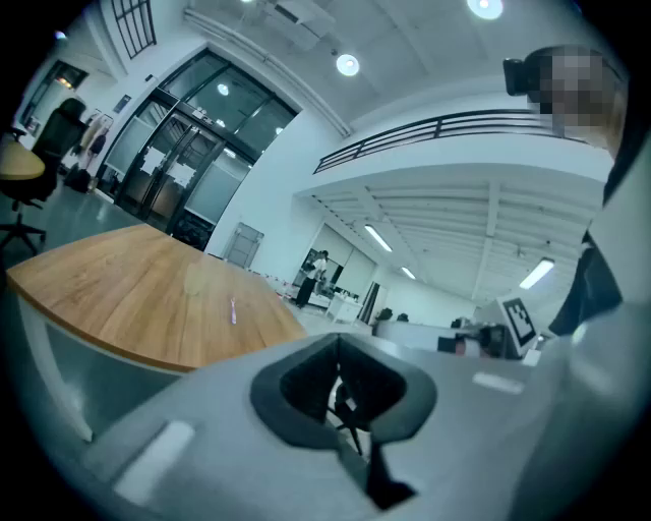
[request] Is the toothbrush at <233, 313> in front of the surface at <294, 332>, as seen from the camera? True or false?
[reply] true
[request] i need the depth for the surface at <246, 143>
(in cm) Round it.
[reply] ~286cm
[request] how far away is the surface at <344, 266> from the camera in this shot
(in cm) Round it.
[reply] ~515cm
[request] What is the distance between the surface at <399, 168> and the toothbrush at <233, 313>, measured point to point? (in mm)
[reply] ~1888mm
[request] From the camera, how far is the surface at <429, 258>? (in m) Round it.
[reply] ~3.59m
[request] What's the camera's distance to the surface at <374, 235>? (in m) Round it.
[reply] ~3.26m
